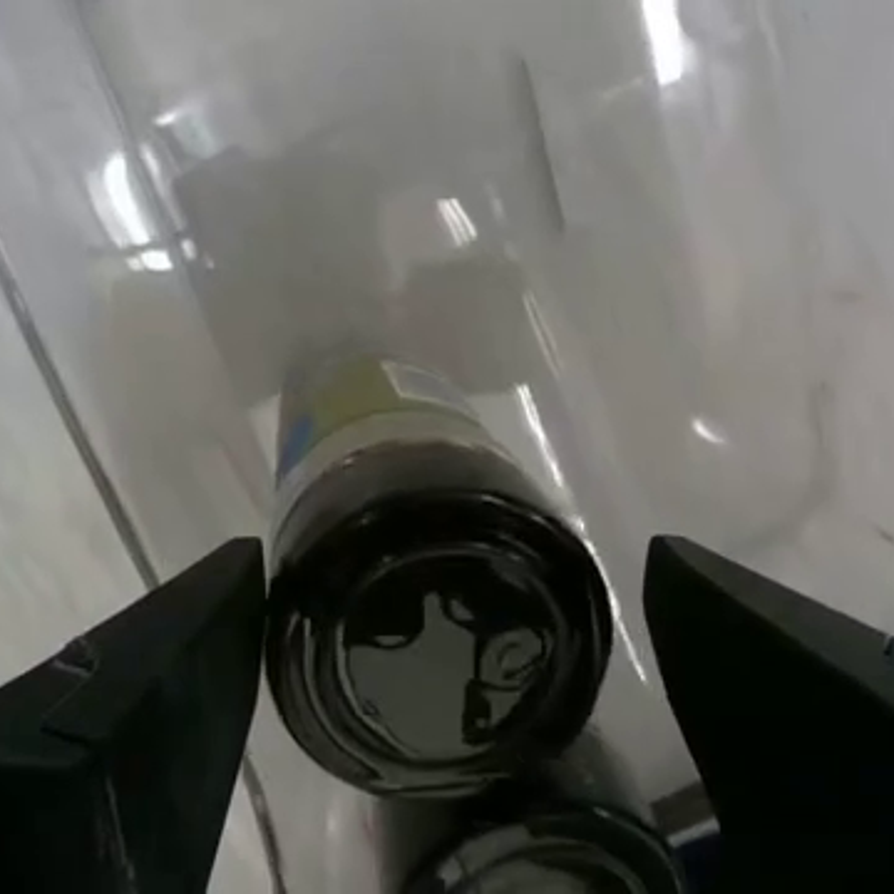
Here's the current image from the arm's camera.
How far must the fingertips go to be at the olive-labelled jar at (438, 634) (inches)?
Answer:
It measures 0.5 in.
